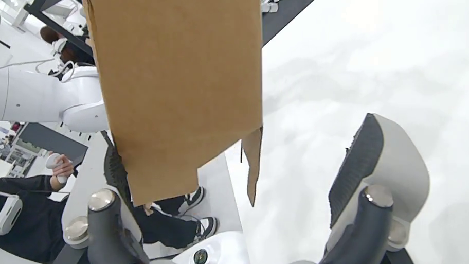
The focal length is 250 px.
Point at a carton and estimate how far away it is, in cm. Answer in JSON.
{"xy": [174, 40], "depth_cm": 10.8}
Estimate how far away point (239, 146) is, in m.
0.477
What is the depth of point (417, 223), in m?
0.239
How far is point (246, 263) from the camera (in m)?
0.628
